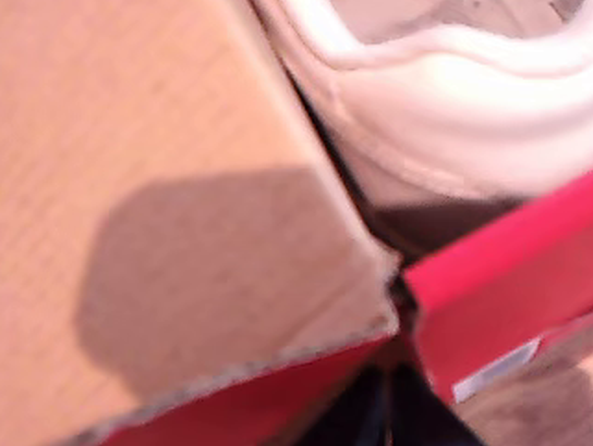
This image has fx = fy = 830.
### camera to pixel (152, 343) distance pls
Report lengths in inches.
4.6 in.

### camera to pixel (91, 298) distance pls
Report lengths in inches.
4.9 in.

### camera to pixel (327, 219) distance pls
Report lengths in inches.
4.0 in.

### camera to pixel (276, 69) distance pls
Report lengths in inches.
4.5 in.

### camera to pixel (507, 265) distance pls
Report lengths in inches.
3.9 in.

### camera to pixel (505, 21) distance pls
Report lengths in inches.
8.2 in.

